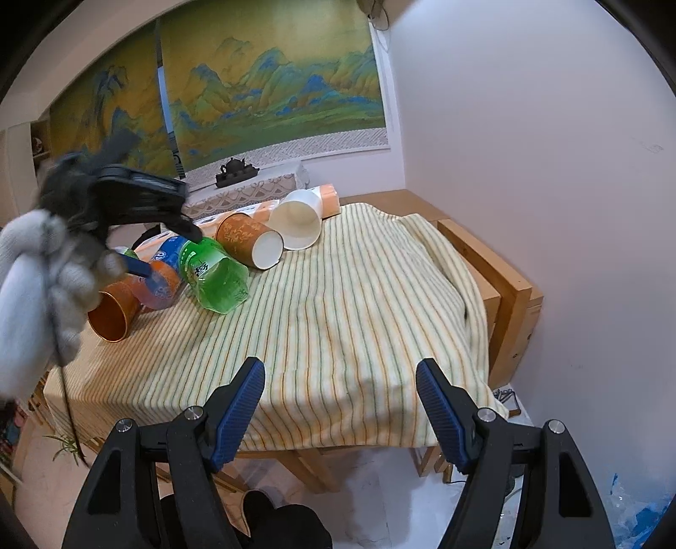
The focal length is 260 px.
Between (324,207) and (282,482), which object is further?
(282,482)

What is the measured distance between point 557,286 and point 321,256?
69.5 centimetres

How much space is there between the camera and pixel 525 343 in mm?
745

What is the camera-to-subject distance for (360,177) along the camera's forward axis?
5.691 ft

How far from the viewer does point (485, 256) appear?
0.34 metres

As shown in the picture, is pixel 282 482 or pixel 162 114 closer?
pixel 282 482

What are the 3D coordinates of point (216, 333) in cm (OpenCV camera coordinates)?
(-12.7, 4.2, 24.9)

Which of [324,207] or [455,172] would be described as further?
[455,172]

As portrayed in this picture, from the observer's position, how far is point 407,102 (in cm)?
127.2

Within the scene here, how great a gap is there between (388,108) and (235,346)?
185.7 centimetres

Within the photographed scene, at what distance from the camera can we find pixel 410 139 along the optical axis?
143.1cm

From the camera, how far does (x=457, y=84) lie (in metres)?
0.73

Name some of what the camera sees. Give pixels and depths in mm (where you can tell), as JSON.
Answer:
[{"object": "orange cup", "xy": [113, 312]}, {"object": "white cup", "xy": [300, 223], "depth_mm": 358}, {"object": "wall", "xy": [527, 168], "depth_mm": 567}, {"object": "striped cloth", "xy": [359, 317], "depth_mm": 234}]

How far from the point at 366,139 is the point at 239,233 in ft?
5.34

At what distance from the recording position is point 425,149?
1269mm

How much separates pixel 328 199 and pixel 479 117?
772 millimetres

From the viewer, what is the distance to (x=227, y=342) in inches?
9.23

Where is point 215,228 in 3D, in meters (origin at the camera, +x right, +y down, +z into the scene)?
(-0.238, -0.125, 0.453)
